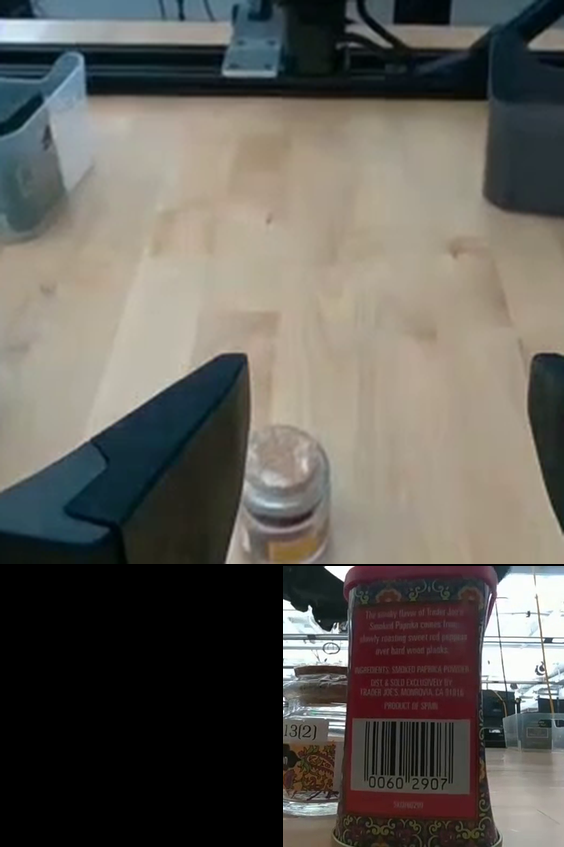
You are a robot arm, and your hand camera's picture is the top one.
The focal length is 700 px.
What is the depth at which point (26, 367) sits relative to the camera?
1.297 ft

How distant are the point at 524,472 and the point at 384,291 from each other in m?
0.144

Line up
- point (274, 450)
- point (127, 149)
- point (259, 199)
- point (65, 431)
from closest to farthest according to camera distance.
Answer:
1. point (274, 450)
2. point (65, 431)
3. point (259, 199)
4. point (127, 149)

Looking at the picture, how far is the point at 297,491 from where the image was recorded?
0.268 meters

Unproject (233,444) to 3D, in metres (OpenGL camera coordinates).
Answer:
(-0.006, -0.021, -0.093)

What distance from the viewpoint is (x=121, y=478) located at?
6.6cm

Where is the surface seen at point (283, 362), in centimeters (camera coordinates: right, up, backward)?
(0.1, -4.5, -39.2)

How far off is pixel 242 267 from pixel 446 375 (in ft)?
0.497

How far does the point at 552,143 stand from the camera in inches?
17.81

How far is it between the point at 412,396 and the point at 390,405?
0.043 ft

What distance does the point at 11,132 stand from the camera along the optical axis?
449 millimetres

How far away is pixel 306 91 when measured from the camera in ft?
2.070

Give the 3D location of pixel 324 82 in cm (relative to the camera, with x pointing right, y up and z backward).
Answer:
(3.9, 18.0, -62.7)

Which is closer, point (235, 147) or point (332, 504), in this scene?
point (332, 504)

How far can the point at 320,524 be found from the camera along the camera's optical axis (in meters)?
0.286

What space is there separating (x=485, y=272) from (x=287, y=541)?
0.777ft

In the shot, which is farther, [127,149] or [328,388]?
[127,149]

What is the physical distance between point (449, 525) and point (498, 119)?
27.2 centimetres

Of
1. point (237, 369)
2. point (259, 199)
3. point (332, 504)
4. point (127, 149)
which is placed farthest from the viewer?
point (127, 149)

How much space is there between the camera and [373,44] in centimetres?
66.1

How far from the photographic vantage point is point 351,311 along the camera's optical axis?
42.2 cm

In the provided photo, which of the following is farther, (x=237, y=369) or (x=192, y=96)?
(x=192, y=96)

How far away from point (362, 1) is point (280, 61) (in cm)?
9.1
